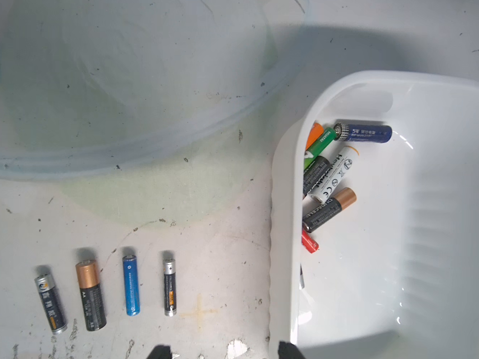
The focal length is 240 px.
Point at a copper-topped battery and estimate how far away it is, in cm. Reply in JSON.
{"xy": [86, 268], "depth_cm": 17.4}
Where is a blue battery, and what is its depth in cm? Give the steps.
Location: (129, 260)
Edges: (129, 255), (133, 315)
Size in the image = √((133 - 129)² + (315 - 255)²) = 60 px
Physical size ≈ 4.4 cm
Distance = focal length × physical size / size in the image = 240 × 4.4 / 60 = 17.6 cm
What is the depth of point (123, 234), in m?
0.19
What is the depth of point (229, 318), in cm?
21.1
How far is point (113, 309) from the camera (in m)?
0.19
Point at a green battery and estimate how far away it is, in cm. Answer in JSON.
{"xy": [328, 135], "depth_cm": 19.5}
